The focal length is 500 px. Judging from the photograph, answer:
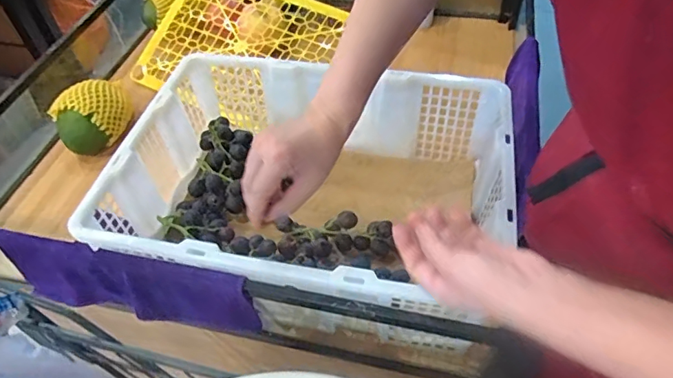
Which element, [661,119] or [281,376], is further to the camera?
[281,376]

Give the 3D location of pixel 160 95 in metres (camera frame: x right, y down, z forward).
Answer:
(-0.239, -0.127, 0.674)

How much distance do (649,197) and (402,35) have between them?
28.1cm

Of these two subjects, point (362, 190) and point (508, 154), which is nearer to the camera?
point (508, 154)

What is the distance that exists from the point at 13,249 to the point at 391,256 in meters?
0.463

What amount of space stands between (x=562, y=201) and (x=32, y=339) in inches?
18.90

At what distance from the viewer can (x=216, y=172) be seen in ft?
2.338

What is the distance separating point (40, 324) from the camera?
0.442m

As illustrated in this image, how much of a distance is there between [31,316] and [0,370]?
0.047 meters

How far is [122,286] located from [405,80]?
0.447m

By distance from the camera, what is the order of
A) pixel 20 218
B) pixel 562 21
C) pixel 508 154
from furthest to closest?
pixel 20 218, pixel 508 154, pixel 562 21

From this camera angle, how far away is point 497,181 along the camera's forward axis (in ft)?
1.945

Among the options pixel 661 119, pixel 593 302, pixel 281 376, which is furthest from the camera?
pixel 281 376

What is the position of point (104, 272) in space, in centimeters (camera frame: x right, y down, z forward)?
(-27.1, 9.8, 58.0)

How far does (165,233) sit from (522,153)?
0.488 meters

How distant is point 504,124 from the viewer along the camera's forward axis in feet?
2.088

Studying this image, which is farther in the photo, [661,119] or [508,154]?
[508,154]

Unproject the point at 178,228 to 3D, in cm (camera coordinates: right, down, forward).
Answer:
(-20.6, 5.2, 64.7)

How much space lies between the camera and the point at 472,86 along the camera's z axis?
2.223 feet

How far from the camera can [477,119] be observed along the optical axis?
27.78 inches

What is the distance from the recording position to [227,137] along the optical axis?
76.5 cm

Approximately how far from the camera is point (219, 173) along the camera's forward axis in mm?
714

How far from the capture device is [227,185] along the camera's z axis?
707 mm
